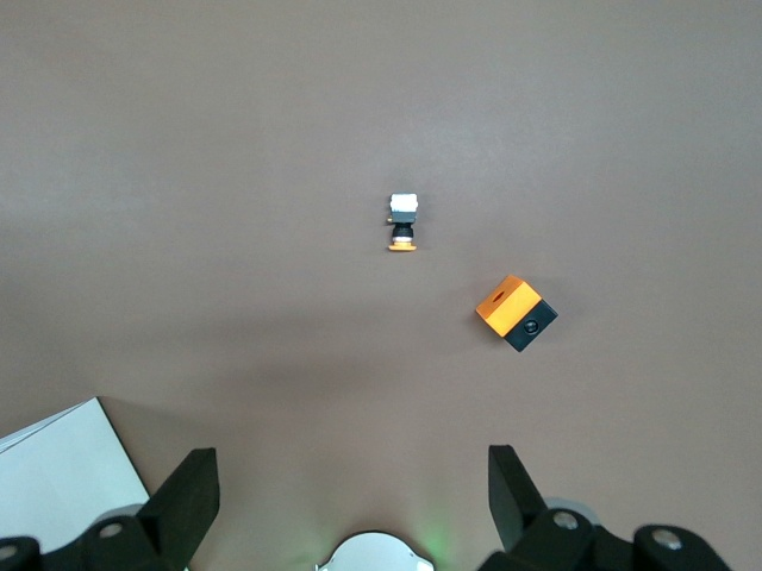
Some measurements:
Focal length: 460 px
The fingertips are 50.6 centimetres off the table.
